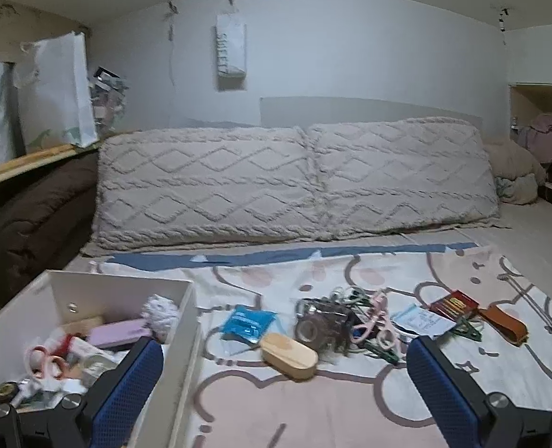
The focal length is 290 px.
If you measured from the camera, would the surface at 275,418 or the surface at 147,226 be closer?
The surface at 275,418
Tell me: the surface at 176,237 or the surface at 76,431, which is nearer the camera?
The surface at 76,431
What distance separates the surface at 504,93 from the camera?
115 cm
